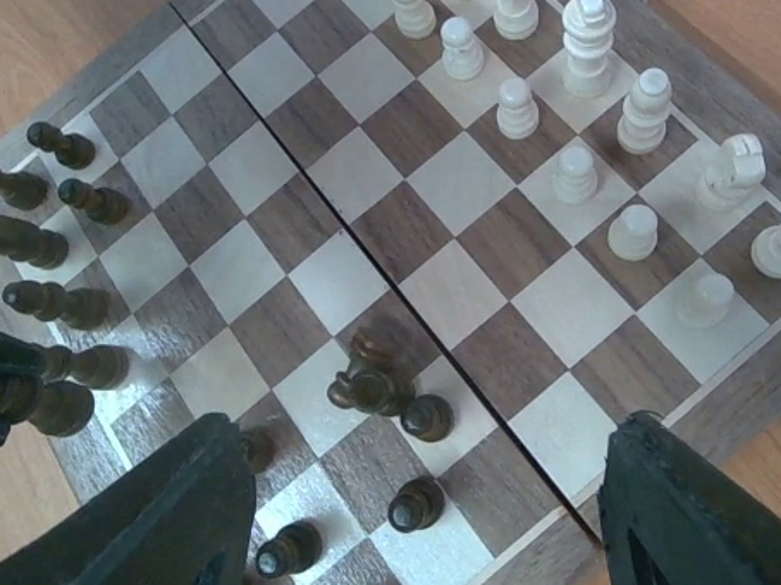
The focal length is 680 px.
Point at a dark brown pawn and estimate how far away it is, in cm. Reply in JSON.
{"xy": [104, 203], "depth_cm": 27.4}
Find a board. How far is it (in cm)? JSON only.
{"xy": [325, 190], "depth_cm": 26.4}
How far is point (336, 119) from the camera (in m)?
0.273
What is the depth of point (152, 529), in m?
0.061
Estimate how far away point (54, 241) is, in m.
0.276
